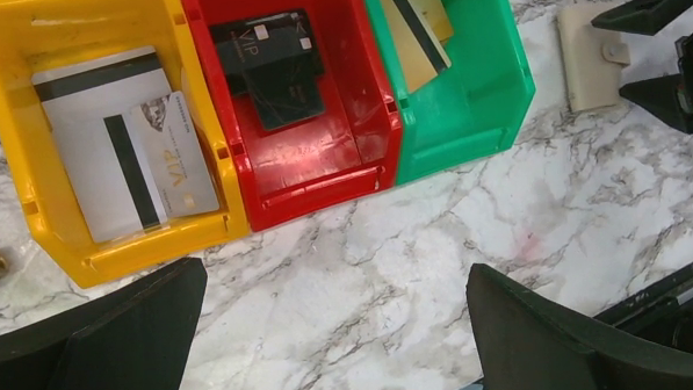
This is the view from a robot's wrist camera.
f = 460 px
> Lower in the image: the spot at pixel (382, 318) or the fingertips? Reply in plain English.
In the image, the spot at pixel (382, 318) appears lower than the fingertips.
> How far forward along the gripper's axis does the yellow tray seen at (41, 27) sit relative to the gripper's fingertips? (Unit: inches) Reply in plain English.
Counting only the direction the gripper points, the yellow tray seen at (41, 27) is ahead of the jaw tips by 7.4 inches.
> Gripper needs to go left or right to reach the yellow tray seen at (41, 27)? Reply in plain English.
Compared with the jaws, the yellow tray seen at (41, 27) is off to the left.
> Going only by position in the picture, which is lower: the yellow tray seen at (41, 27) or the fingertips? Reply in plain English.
In the picture, the fingertips appear lower than the yellow tray seen at (41, 27).
